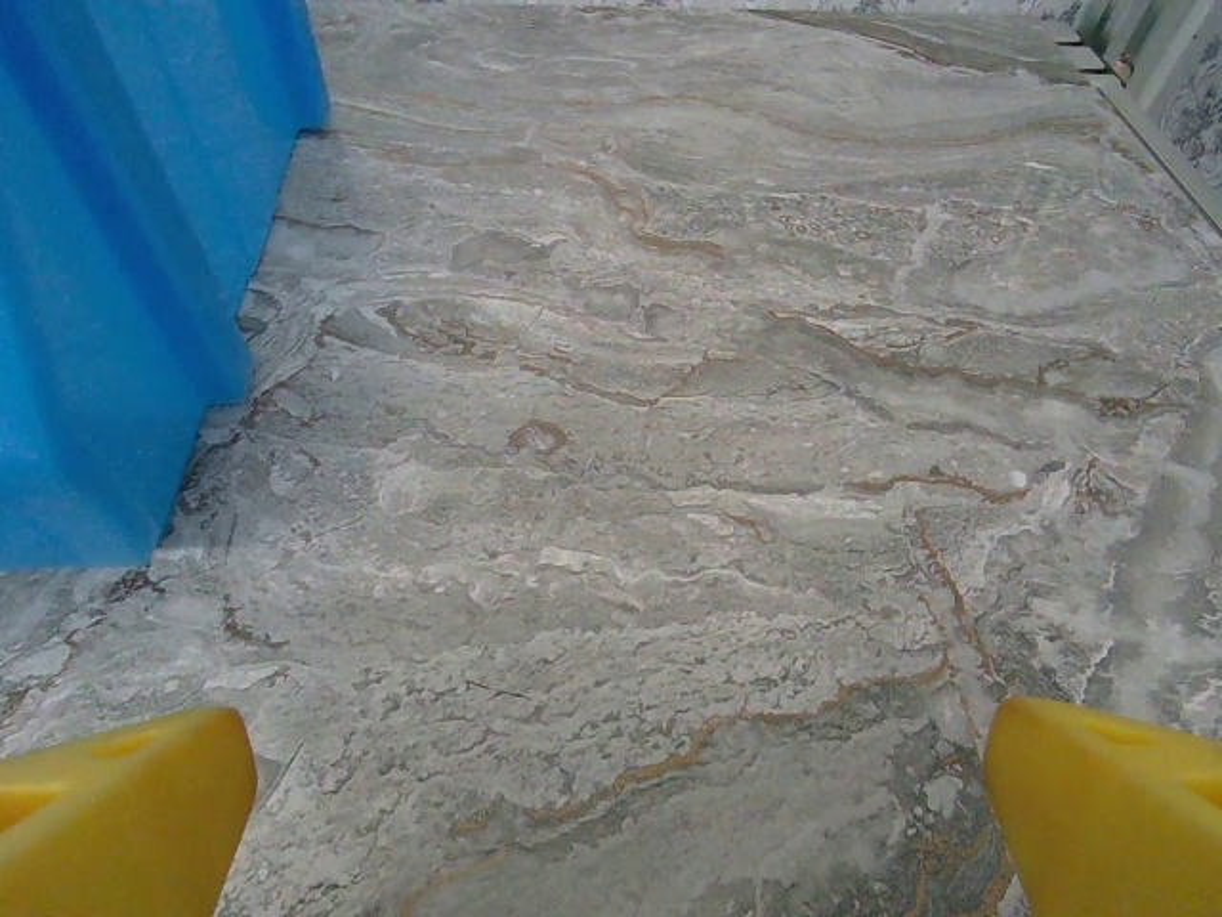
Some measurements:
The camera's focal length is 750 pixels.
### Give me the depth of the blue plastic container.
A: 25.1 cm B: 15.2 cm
B

